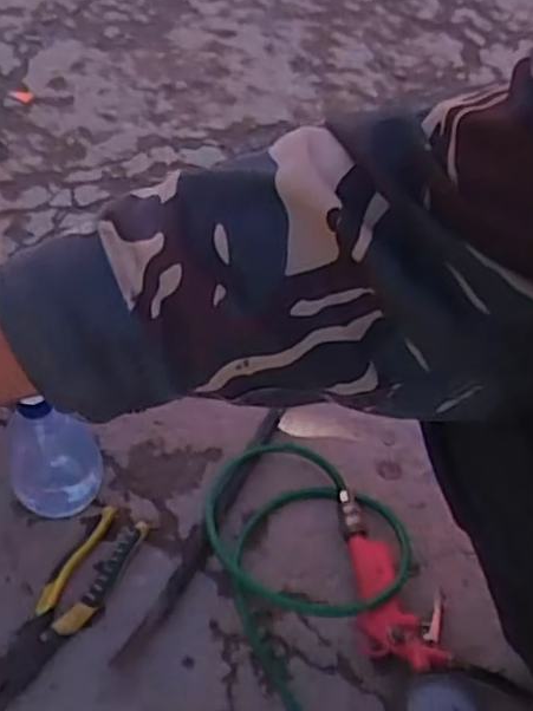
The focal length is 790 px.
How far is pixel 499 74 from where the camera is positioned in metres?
1.345

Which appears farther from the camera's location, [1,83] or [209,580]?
[1,83]

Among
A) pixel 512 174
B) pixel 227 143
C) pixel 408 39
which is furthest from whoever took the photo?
pixel 408 39

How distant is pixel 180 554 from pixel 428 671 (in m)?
0.238

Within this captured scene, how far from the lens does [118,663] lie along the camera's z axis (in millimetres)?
632

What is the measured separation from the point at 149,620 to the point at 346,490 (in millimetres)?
222

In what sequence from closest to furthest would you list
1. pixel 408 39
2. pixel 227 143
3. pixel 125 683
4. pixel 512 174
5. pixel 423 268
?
pixel 512 174 → pixel 423 268 → pixel 125 683 → pixel 227 143 → pixel 408 39

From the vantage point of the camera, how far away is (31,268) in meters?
0.335

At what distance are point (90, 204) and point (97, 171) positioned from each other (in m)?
0.080

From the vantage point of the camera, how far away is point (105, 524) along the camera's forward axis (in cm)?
70.9

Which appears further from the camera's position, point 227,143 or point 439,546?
point 227,143

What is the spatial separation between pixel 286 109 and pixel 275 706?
945 millimetres

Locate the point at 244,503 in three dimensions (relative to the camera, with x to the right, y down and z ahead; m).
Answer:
(-0.021, 0.141, 0.741)

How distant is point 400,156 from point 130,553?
0.480 metres

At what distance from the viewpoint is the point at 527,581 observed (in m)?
0.432

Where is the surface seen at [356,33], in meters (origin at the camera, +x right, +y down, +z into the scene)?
(0.155, -0.556, 1.402)

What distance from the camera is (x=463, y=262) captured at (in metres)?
0.320

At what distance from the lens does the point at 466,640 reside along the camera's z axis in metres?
0.661

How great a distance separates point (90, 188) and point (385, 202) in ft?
2.701

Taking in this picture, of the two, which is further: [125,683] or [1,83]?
[1,83]

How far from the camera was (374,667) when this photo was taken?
631 millimetres

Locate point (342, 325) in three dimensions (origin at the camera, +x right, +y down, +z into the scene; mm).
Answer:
(34, -13, 357)

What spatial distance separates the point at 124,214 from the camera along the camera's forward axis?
1.168ft
